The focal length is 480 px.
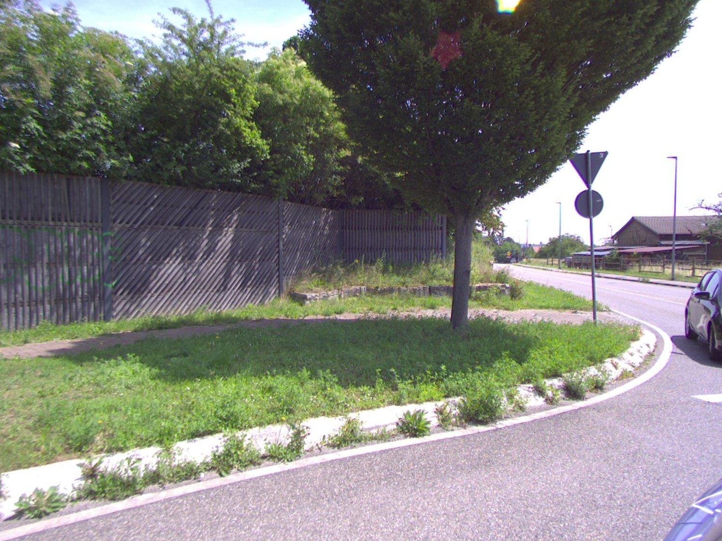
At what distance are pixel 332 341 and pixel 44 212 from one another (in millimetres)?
6289

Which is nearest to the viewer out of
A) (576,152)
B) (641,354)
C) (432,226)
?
(641,354)

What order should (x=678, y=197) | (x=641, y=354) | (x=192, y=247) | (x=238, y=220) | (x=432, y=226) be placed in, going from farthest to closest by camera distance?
(x=678, y=197) > (x=432, y=226) > (x=238, y=220) > (x=192, y=247) > (x=641, y=354)

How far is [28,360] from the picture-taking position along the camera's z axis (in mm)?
5833

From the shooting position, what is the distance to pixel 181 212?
433 inches

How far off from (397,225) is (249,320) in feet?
27.7

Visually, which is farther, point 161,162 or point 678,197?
point 678,197

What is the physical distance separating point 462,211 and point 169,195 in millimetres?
6612

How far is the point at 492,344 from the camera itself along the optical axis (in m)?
7.05

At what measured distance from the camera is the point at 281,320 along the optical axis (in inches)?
415

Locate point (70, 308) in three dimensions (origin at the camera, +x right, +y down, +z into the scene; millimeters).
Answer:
(-5805, 733, 9072)

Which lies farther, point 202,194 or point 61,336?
point 202,194

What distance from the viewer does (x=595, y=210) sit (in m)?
10.4

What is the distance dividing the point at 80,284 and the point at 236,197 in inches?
173

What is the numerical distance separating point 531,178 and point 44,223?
9030 mm

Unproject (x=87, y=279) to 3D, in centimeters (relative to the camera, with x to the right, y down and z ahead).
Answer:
(-558, 18, 932)

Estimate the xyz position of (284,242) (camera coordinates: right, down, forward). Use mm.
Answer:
(-2238, -797, 13729)

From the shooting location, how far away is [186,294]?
1114 centimetres

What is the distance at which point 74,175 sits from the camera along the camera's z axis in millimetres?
9088

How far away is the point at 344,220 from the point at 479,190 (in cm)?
904

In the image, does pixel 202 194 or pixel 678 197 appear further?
pixel 678 197

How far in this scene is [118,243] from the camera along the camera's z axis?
9.80m

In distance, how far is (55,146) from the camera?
8447 mm
